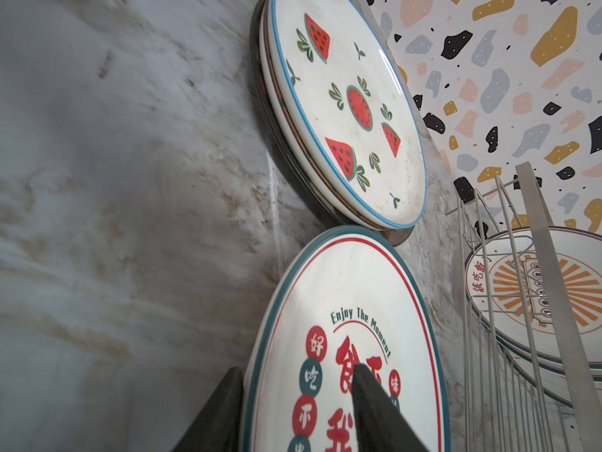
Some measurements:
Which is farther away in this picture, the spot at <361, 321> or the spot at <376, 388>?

The spot at <361, 321> is the more distant one.

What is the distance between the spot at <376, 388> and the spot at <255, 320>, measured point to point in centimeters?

Best guess: 8.0 cm.

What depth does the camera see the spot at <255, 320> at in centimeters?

I'd estimate 14.0 cm.

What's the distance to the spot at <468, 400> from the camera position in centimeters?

It's 29.6 cm away.

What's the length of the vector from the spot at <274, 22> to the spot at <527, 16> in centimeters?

Close to 45.6 cm.

